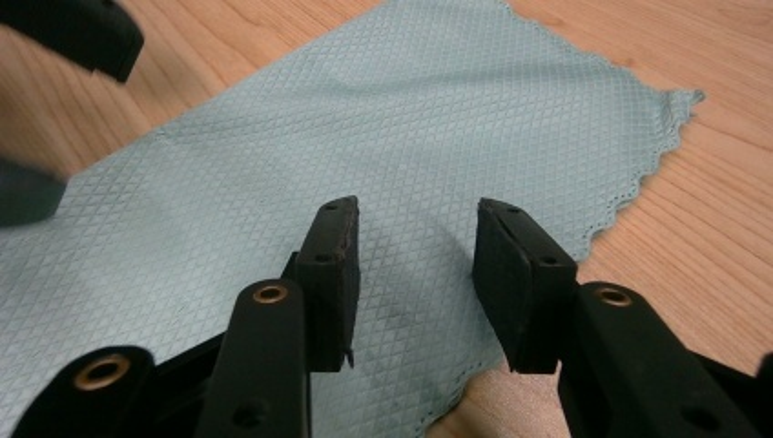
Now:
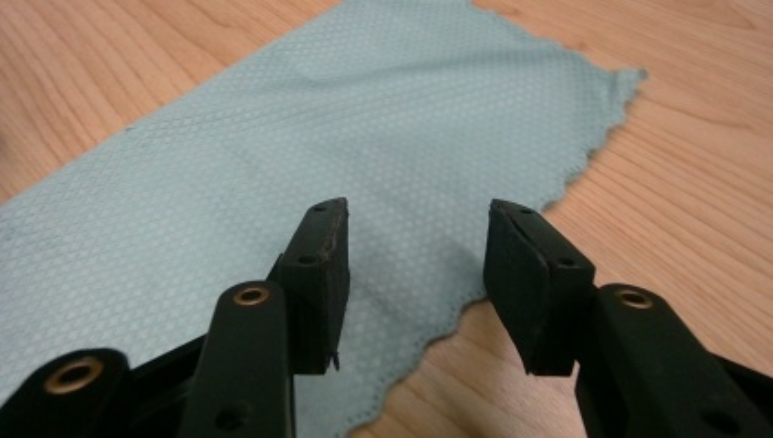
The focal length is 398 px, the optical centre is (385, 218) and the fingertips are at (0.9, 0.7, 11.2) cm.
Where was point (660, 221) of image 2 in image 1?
[716, 258]
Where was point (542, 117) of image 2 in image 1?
[590, 138]
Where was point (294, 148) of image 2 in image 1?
[327, 159]
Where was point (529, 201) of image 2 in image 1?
[575, 227]
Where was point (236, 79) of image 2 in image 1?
[267, 82]
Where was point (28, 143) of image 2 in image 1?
[49, 140]
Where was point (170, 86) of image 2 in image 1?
[199, 87]
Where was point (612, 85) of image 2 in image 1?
[664, 106]
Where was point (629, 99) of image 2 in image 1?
[684, 123]
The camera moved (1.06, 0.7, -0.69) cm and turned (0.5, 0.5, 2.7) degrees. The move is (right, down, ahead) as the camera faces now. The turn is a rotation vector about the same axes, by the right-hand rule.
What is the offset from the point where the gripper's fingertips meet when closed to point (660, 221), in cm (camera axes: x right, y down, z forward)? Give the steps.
Match in image 1: (716, 258)
Lens distortion: small
Without the rotation = (716, 258) rotated by (-0.5, -0.5, -2.7) degrees = (712, 246)
Shift in x = 712 - 660 = 52 px
Pixels from centre = 712 - 385 = 327 px
Depth = (focal length · move right - pixels from centre · move ahead) / shift = (398 · 1.06 - 327 · (-0.69)) / 52 = (421.88 - (-225.63)) / 52 = 647.51 / 52 = 12.5 cm
Right of the camera = (x - centre x) · depth / focal length = (660 - 385) · 12.5 / 398 = 8.6 cm
Down from the camera = (y - centre y) · depth / focal length = (221 - 218) · 12.5 / 398 = 0.1 cm
From the fingertips = (right, down, depth) - fingertips = (8.6, 0.1, 12.5) - (0.9, 0.7, 11.2) = (7.7, -0.6, 1.3) cm
If I closed now, would that point be between the fingertips? no
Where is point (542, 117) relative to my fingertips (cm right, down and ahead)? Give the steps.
Match in image 1: (590, 138)
Lens distortion: small
Without the rotation = (590, 138) rotated by (-0.5, -0.5, -2.7) degrees = (581, 133)
Shift in x = 581 - 542 = 39 px
Pixels from centre = 581 - 385 = 196 px
Depth = (focal length · move right - pixels from centre · move ahead) / shift = (398 · 1.06 - 196 · (-0.69)) / 39 = (421.88 - (-135.24)) / 39 = 557.12 / 39 = 14.3 cm
Right of the camera = (x - centre x) · depth / focal length = (542 - 385) · 14.3 / 398 = 5.6 cm
Down from the camera = (y - centre y) · depth / focal length = (117 - 218) · 14.3 / 398 = -3.6 cm
From the fingertips = (right, down, depth) - fingertips = (5.6, -3.6, 14.3) - (0.9, 0.7, 11.2) = (4.7, -4.3, 3.1) cm
If I closed now, would that point be between the fingertips? no
